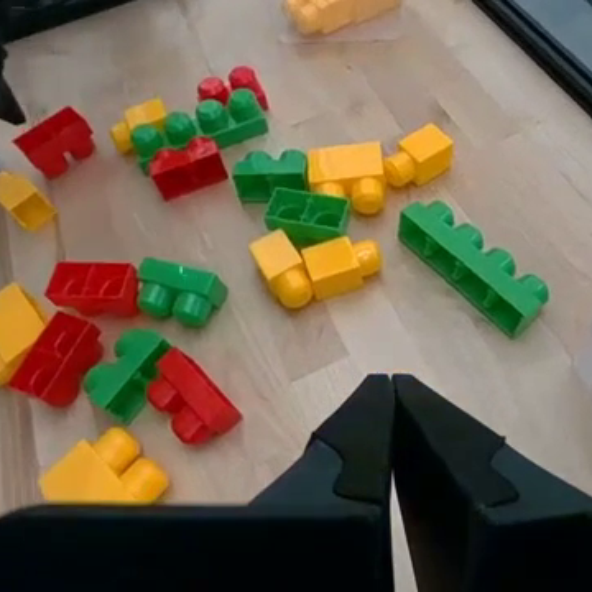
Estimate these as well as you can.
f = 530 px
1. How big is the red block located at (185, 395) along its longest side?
Measured along its longest side, the red block located at (185, 395) is about 6.6 cm.
